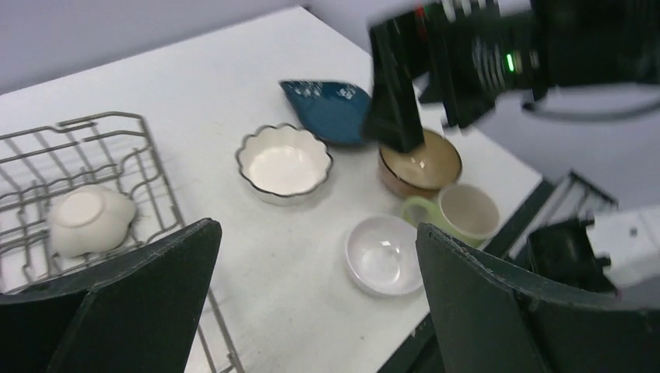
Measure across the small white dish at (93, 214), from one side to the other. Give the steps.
True span: about 8.6 cm
Opposite edges: (86, 185), (97, 252)
Apparent span = sqrt((97 - 86)^2 + (252 - 185)^2) = 68 px
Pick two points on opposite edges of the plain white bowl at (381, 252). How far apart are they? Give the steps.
True span: about 10.5 cm
Opposite edges: (377, 216), (387, 294)
Apparent span = sqrt((387 - 377)^2 + (294 - 216)^2) = 79 px
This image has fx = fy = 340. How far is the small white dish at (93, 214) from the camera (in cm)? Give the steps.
Distance = focal length * true span / apparent span = 340 * 8.6 / 68 = 43.0 cm
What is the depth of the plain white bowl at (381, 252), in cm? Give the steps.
Distance = focal length * true span / apparent span = 340 * 10.5 / 79 = 45.2 cm
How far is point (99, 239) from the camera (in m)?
0.402
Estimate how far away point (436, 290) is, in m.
0.121
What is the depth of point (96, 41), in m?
0.599
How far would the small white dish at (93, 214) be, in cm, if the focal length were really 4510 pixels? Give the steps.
Distance = focal length * true span / apparent span = 4510 * 8.6 / 68 = 570.4 cm
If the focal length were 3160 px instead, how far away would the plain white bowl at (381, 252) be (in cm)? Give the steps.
Distance = focal length * true span / apparent span = 3160 * 10.5 / 79 = 420.0 cm
